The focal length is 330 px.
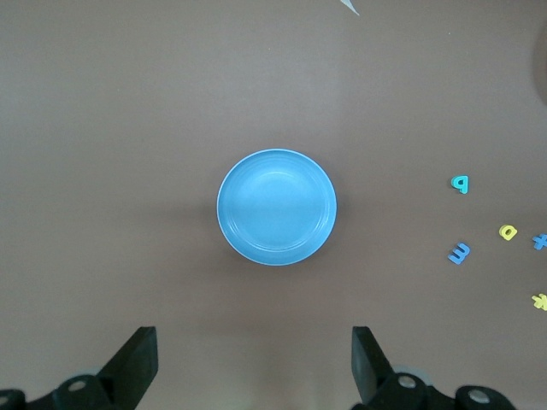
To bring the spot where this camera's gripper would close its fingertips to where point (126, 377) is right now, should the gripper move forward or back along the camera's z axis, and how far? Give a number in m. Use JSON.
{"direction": "back", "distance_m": 0.045}

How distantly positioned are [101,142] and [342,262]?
0.46 metres

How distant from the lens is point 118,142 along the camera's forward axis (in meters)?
0.55

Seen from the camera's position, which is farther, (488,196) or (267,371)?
(267,371)

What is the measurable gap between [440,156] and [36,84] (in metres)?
0.67

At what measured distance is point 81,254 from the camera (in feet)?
1.92

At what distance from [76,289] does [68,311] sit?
0.05 meters

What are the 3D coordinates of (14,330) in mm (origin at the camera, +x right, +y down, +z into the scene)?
(-485, 227, 610)

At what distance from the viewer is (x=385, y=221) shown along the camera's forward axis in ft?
1.92

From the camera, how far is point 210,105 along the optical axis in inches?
21.14

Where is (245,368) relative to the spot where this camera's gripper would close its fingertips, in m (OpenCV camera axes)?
(-0.049, 0.248, 0.474)

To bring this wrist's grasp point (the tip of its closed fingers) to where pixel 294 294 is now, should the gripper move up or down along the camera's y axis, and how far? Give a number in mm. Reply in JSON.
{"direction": "down", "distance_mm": 95}

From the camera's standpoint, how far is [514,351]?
2.117 ft

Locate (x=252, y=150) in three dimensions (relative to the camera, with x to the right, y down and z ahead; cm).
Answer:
(-3.9, -9.7, 55.3)

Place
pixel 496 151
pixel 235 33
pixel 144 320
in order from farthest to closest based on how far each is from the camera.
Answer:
1. pixel 144 320
2. pixel 496 151
3. pixel 235 33

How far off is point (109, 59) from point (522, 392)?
0.98 meters

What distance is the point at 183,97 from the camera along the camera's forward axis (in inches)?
21.00

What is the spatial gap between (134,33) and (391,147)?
0.45 metres

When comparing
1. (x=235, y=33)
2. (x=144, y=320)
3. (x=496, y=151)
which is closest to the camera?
(x=235, y=33)

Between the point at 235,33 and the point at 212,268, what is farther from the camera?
the point at 212,268

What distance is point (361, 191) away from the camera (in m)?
0.57

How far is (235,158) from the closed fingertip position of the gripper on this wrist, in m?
0.42

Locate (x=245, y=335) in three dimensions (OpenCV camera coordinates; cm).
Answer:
(-5.7, 23.9, 62.3)

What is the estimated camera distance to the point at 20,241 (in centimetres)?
57.6

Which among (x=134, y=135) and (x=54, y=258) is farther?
(x=54, y=258)

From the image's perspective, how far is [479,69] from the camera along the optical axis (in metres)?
0.54

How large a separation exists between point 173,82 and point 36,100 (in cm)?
22.3
